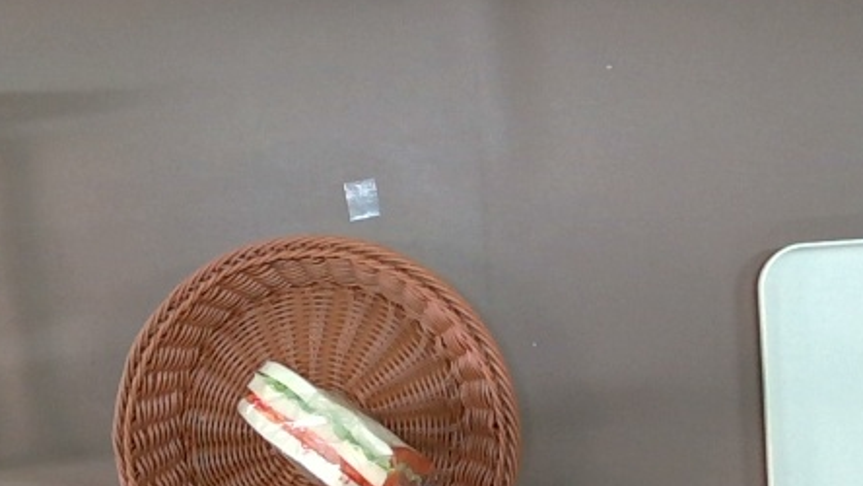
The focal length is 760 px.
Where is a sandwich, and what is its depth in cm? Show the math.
Pixel: (337, 440)
Edge pixels: (313, 478), (361, 412)
Size in the image = √((361 − 313)² + (478 − 412)²) = 82 px
Actual size ≈ 5.4 cm
Depth = focal length × actual size ÷ size in the image = 760 × 5.4 ÷ 82 = 50.0 cm
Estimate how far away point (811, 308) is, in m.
0.578
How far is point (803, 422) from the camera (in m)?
0.582
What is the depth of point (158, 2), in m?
0.599
